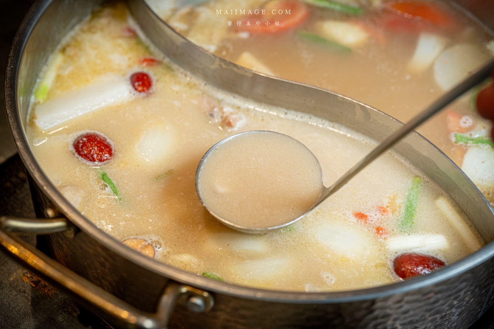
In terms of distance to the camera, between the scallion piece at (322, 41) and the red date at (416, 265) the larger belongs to the scallion piece.
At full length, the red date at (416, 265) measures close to 3.0 cm.
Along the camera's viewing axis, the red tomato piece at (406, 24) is 57.1 cm out.
